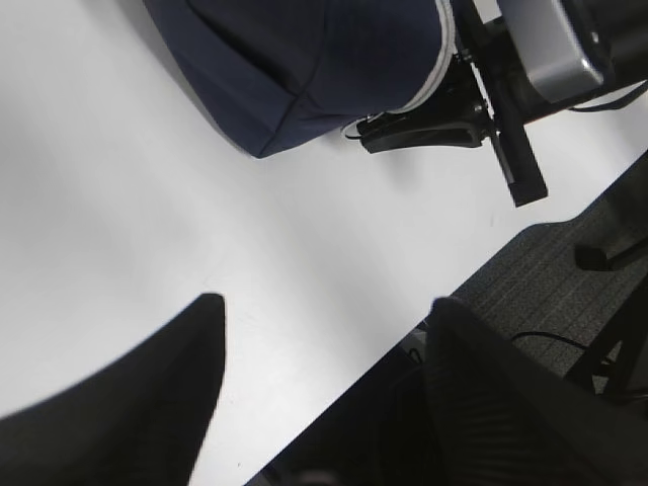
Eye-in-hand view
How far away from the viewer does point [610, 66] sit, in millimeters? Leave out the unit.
205
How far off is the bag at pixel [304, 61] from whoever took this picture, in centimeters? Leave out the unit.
21.5
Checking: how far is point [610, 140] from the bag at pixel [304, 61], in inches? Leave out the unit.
13.8
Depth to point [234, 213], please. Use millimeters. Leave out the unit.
344
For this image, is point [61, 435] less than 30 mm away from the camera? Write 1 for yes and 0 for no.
0
